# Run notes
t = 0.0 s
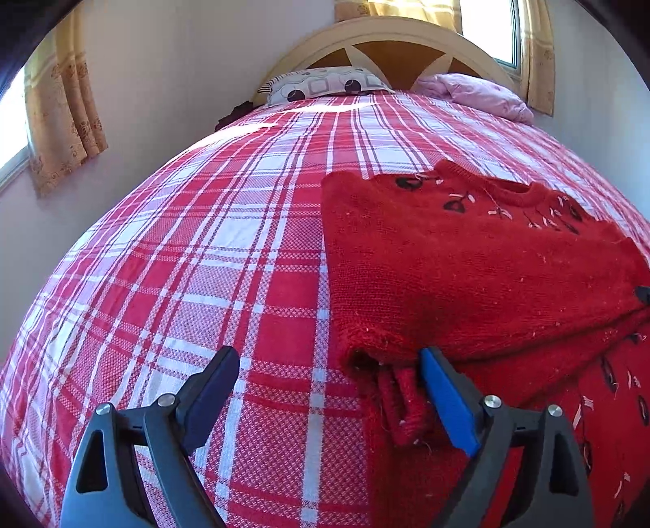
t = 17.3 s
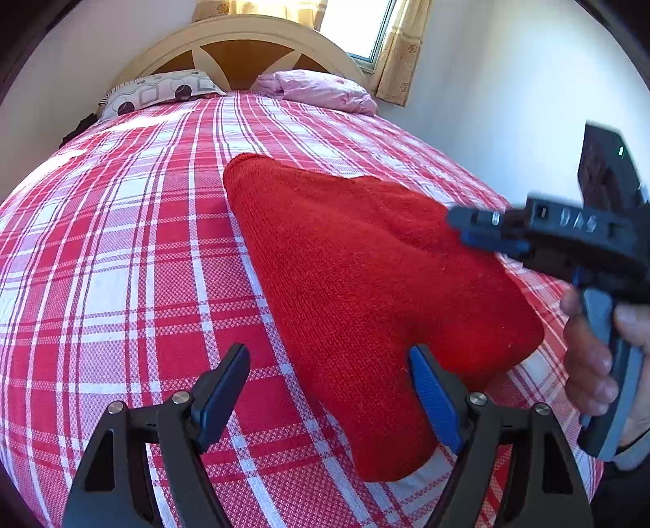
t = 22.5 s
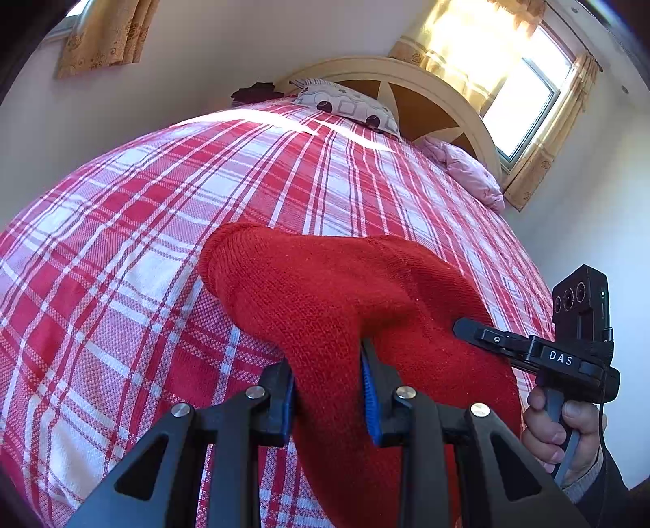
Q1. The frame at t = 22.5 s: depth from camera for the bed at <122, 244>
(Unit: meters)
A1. 0.166

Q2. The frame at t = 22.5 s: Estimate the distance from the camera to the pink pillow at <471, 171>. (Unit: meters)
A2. 1.164

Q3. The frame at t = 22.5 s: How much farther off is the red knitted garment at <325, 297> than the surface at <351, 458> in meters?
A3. 0.028

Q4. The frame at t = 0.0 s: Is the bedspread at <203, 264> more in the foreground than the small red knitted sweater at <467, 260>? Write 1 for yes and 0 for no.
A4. 0

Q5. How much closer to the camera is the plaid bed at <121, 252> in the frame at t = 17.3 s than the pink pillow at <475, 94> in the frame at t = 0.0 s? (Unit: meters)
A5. 0.599

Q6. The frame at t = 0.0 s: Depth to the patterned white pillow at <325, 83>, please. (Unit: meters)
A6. 0.886

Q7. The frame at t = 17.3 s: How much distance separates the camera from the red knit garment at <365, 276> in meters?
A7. 0.130

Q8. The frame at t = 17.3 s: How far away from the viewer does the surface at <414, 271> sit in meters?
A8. 0.146

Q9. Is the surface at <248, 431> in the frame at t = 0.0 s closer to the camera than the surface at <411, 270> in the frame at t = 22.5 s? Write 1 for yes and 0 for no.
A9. 1

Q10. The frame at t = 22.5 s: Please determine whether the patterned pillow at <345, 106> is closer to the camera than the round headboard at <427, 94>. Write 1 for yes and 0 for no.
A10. 1

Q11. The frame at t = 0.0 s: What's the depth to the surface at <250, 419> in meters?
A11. 0.104

